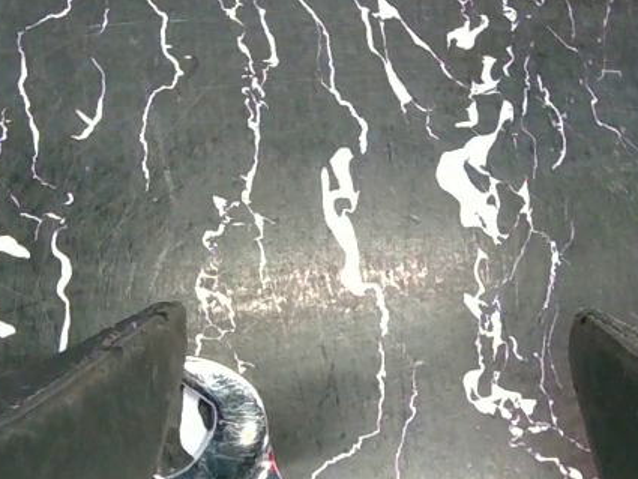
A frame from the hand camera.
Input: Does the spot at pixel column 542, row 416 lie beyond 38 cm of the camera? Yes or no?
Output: no
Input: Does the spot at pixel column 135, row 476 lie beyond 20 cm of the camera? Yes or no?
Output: no
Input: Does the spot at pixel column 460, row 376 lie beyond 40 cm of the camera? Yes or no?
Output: no
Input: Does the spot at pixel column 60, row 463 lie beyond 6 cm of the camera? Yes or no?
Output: yes
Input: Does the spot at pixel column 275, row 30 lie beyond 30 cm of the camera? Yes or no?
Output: no
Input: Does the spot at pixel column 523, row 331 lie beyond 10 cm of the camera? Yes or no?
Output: yes
